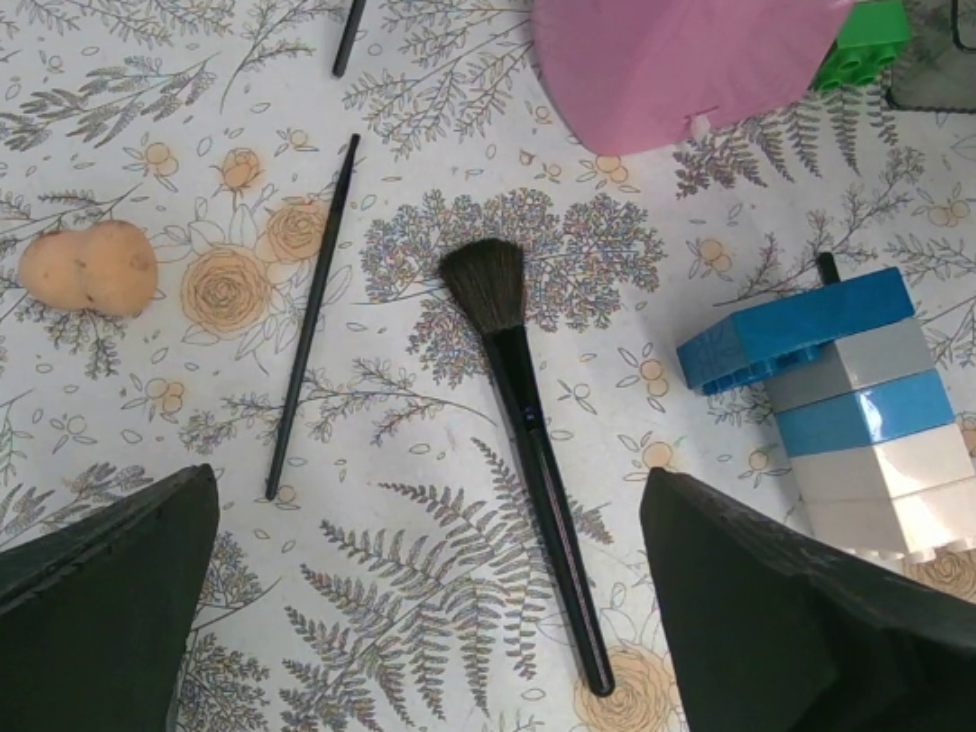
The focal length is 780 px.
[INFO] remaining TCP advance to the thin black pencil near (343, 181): 21.1 cm.
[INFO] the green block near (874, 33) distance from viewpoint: 32.3 cm.
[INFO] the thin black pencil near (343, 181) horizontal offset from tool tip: Left: 3.9 cm.
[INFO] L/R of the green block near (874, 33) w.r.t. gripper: Right.
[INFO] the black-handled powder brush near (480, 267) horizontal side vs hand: Right.
